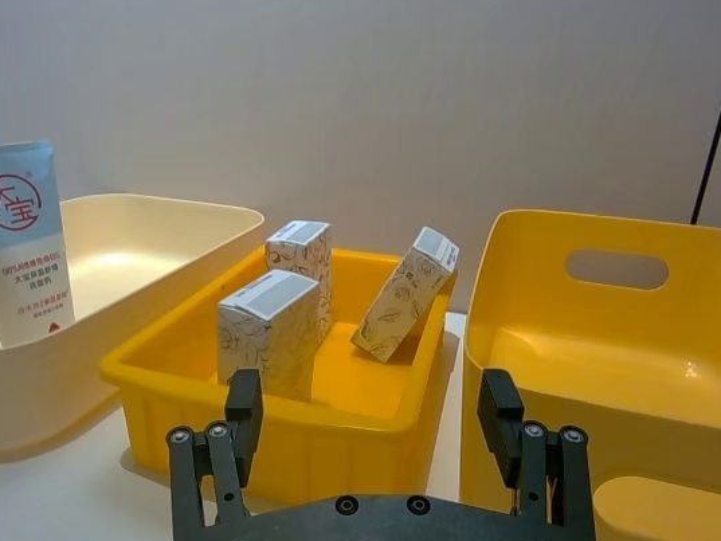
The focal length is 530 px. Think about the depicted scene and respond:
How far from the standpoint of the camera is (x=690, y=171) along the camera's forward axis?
435mm

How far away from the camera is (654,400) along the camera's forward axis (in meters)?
0.406

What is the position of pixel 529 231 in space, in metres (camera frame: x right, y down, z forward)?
(0.145, -0.033, 0.459)

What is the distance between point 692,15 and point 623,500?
34.8 centimetres

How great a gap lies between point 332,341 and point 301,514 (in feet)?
1.130

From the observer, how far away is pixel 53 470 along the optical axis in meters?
0.305

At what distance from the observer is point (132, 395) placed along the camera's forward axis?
28.5cm

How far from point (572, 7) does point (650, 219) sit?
18.5cm

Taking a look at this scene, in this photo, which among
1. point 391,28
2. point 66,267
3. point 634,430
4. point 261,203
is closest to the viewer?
point 634,430

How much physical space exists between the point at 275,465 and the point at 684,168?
15.44 inches

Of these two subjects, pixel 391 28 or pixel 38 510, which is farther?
pixel 391 28

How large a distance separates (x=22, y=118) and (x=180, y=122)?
236mm

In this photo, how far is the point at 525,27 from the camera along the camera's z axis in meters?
0.436

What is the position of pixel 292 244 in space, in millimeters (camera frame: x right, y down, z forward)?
(-52, -19, 397)

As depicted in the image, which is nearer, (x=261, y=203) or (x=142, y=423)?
(x=142, y=423)

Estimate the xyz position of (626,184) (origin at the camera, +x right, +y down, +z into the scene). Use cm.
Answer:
(22.4, -7.2, 45.2)

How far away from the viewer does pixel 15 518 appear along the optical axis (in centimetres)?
27.4

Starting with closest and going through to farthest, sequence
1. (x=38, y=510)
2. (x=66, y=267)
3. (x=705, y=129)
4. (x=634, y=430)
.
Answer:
1. (x=634, y=430)
2. (x=38, y=510)
3. (x=66, y=267)
4. (x=705, y=129)

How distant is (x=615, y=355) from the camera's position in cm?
45.9

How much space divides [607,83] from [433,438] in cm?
31.3

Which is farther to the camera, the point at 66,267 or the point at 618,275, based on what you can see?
the point at 618,275

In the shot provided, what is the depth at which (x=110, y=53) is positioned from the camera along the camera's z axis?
1.861 ft

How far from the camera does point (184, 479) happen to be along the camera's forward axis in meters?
0.135
